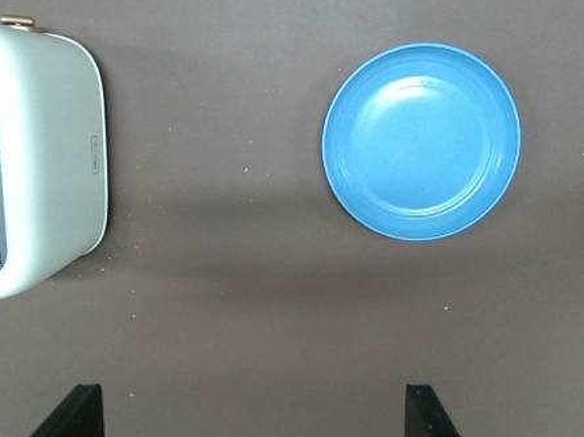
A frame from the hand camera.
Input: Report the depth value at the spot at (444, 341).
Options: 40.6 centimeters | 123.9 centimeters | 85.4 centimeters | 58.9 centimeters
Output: 58.9 centimeters
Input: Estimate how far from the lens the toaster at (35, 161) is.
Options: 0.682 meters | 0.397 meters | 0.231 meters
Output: 0.397 meters
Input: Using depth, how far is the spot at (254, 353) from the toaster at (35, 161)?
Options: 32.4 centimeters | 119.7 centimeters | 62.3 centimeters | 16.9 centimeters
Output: 32.4 centimeters
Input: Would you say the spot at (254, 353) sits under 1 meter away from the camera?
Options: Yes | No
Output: Yes
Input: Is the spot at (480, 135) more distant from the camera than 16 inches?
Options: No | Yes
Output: Yes
